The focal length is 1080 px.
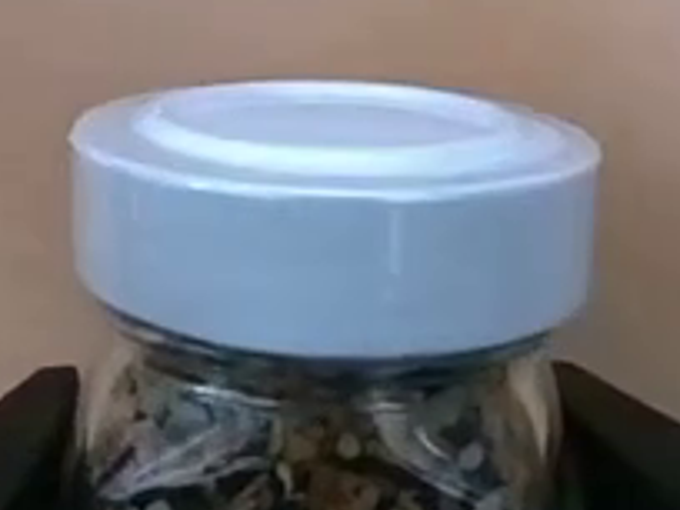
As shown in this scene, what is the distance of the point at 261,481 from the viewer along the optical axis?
0.261ft

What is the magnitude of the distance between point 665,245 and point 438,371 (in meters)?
0.060

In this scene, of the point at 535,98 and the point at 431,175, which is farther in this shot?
the point at 535,98

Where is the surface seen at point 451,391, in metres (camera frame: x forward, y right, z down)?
(0.081, 0.008, 0.010)

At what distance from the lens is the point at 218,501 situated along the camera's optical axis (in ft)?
0.262

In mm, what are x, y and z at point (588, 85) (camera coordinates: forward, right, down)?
(129, 28, -20)

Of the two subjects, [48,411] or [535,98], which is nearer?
[48,411]

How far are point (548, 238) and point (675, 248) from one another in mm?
56

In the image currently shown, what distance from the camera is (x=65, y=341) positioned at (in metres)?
0.142

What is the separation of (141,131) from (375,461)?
1.24 inches

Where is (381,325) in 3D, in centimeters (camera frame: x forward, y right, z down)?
(7.7, 0.3, 0.5)

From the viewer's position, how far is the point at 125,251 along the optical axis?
0.263 feet

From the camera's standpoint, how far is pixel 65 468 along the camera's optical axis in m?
0.085

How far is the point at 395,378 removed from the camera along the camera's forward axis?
8.0 centimetres

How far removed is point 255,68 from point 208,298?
6.1 centimetres

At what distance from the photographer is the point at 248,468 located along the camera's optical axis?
3.13 inches

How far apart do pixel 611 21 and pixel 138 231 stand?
7.1 centimetres

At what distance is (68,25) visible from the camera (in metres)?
0.134

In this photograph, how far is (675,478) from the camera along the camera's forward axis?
8.1cm

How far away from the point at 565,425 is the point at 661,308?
42mm
